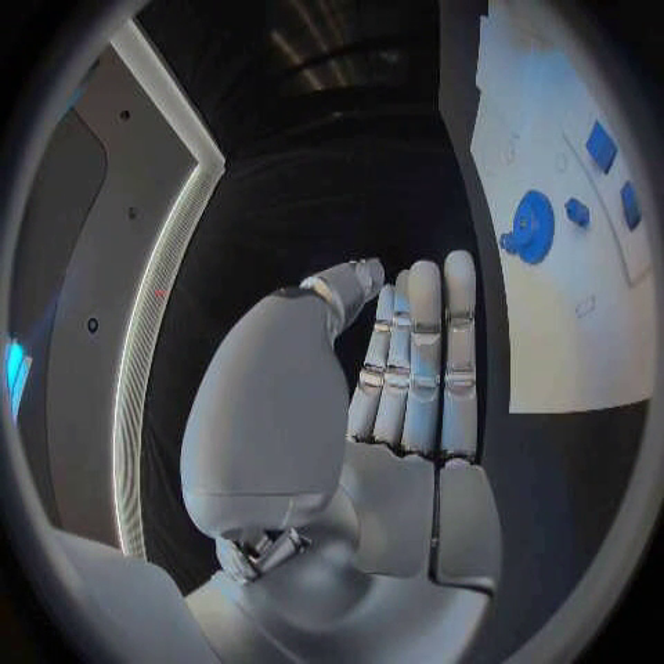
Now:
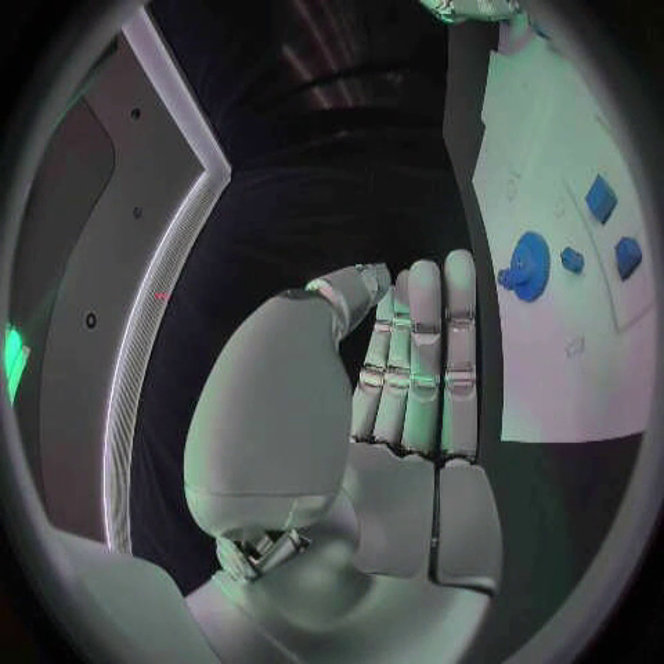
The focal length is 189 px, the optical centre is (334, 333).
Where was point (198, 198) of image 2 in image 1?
[193, 192]
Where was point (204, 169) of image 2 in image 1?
[197, 162]
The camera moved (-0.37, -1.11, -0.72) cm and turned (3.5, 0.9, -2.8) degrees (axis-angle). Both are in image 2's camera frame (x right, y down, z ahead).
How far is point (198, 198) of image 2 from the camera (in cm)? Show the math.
In image 1: (193, 192)
Lens distortion: too large to triangulate
Depth ≈ 103.1 cm
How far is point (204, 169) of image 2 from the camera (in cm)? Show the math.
In image 1: (197, 162)
Lens distortion: too large to triangulate
Depth ≈ 100.5 cm
